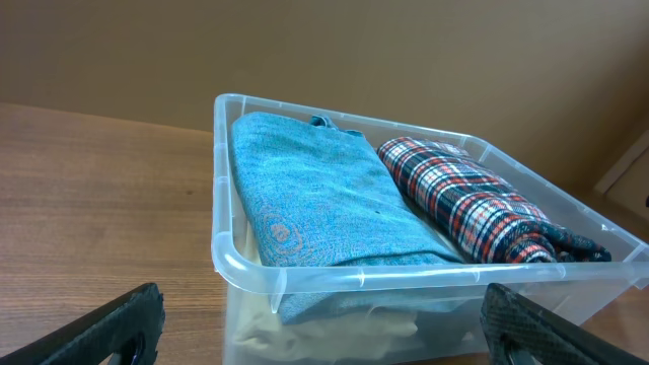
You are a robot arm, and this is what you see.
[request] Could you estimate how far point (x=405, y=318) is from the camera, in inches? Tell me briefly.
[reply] I'd estimate 8.9 inches.
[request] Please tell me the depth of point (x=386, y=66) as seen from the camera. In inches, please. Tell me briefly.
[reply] Close to 23.2 inches.
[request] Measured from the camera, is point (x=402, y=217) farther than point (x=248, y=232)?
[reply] Yes.
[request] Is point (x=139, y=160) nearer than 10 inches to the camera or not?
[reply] No.
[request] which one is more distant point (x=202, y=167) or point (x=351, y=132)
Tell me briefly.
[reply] Point (x=202, y=167).
